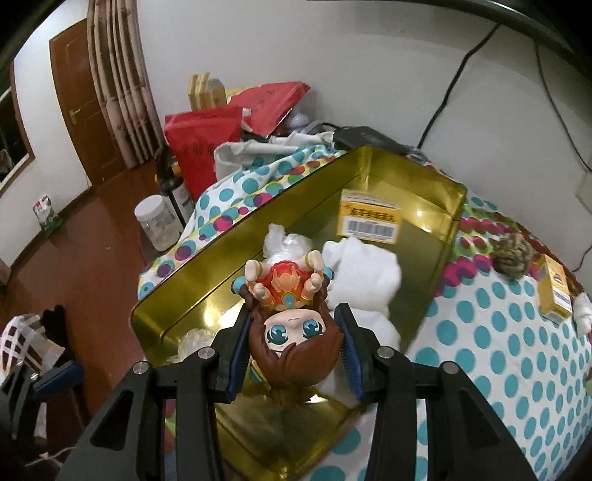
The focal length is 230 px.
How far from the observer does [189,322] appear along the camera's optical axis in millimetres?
176

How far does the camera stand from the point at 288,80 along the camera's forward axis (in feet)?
1.53

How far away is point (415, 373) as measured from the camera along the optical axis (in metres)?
0.07

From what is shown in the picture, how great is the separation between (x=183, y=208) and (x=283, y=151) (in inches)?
9.33

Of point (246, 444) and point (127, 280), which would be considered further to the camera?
point (127, 280)

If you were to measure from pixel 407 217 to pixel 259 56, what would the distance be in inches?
23.82

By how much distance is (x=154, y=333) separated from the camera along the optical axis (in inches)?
5.89

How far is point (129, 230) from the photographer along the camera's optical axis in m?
1.28

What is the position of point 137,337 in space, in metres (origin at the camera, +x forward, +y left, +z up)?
(0.121, 0.109, -0.059)

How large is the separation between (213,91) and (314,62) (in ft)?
0.77

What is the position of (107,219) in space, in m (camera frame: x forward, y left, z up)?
(1.411, 1.570, 0.266)

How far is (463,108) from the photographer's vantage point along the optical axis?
0.24m

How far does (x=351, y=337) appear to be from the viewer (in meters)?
0.09

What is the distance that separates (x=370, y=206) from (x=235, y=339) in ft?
0.43

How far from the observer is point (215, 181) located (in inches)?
14.96

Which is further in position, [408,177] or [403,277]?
[408,177]

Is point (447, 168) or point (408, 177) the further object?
point (447, 168)

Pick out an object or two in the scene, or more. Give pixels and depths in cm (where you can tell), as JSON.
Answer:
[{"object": "yellow box", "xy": [553, 292]}, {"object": "orange box", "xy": [370, 218], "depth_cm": 16.4}]
